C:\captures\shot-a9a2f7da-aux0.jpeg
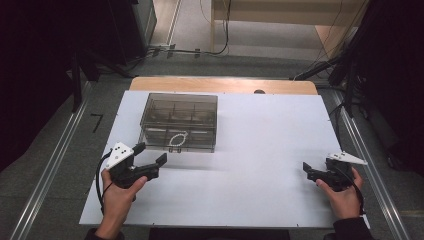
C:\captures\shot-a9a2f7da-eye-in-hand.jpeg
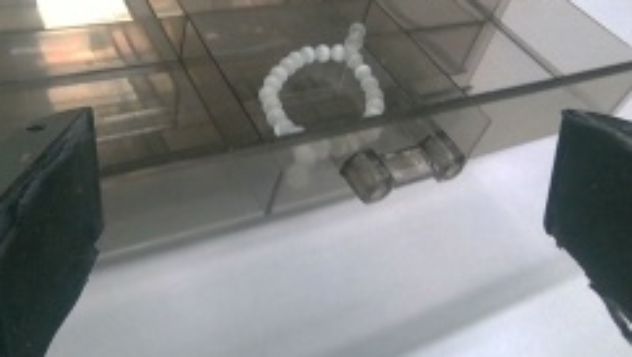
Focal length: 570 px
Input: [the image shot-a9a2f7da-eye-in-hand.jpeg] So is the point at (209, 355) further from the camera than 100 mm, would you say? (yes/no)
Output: yes
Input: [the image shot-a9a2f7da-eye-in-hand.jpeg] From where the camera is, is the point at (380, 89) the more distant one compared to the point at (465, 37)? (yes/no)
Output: no
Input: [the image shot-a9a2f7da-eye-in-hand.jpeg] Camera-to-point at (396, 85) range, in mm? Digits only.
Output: 215
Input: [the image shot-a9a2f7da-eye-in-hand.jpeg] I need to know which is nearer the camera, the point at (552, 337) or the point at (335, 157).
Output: point at (335, 157)
